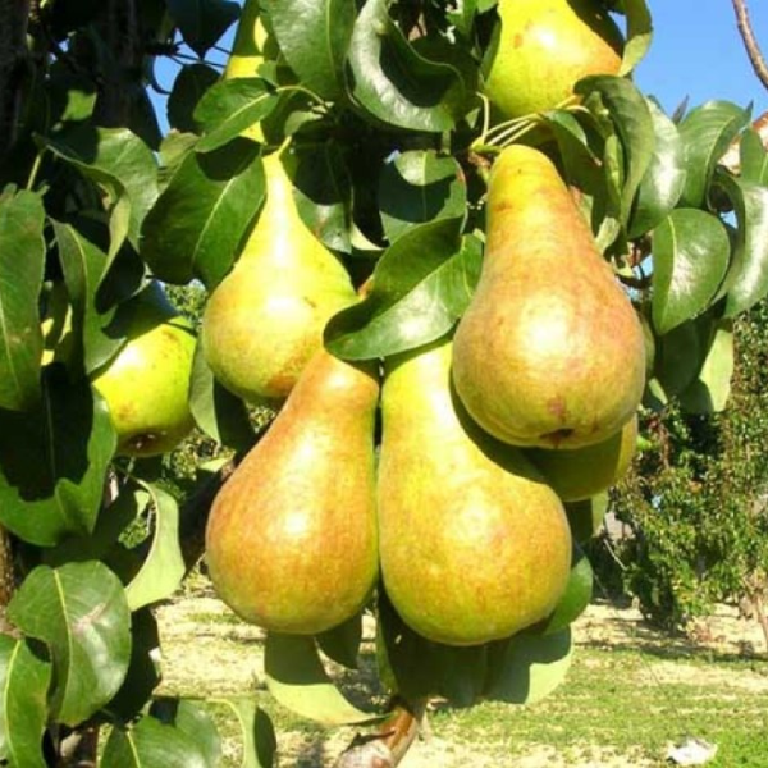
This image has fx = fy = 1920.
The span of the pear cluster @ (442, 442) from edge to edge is 0.177 metres.
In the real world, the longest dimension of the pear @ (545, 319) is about 0.119 metres.
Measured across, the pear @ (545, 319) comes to 0.069 metres.
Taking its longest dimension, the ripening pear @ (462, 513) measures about 0.119 metres.
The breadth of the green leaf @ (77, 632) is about 0.047 metres.
